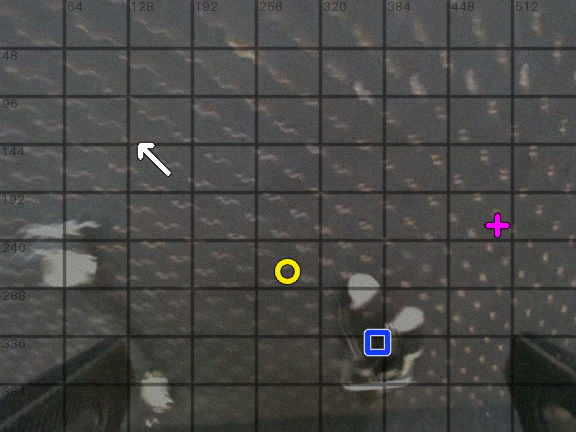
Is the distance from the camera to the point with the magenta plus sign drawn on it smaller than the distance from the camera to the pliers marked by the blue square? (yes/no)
Yes
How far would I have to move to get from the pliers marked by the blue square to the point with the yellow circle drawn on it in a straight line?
9.3 cm
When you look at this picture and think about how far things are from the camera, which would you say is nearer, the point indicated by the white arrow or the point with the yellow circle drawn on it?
The point indicated by the white arrow
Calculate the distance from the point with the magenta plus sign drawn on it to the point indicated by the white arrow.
21.0 cm
